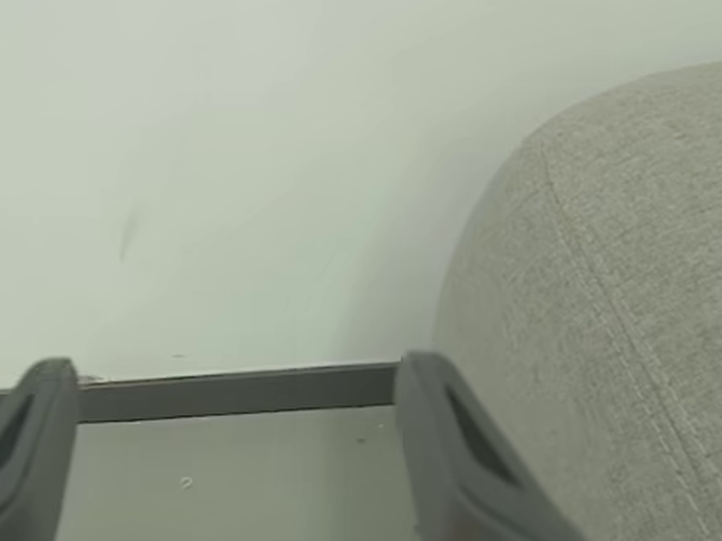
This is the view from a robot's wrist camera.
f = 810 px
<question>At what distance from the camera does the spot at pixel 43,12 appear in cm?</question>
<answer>Roughly 43.5 centimetres.</answer>
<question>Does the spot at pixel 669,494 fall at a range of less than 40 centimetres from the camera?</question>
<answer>Yep.</answer>
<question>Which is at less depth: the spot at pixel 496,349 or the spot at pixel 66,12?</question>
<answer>Going with the spot at pixel 496,349.</answer>
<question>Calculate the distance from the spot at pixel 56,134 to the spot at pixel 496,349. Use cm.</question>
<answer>Approximately 31.0 centimetres.</answer>
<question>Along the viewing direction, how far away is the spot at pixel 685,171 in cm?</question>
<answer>About 28.9 centimetres from the camera.</answer>
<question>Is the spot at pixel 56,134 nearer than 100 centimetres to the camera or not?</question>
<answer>Yep.</answer>
